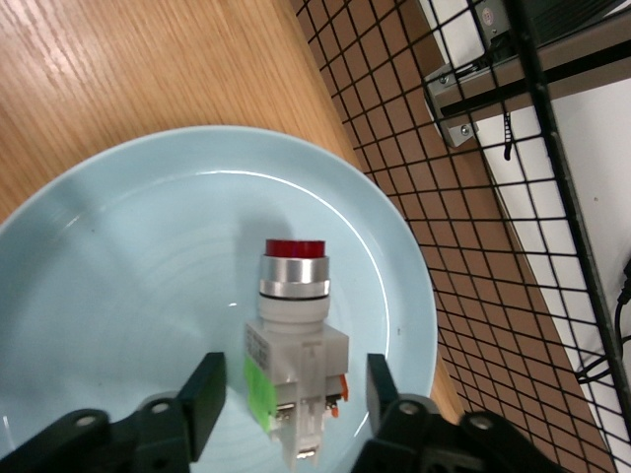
tip-to-plate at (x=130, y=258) offset: 0.059 m left, 0.057 m up and 0.018 m back
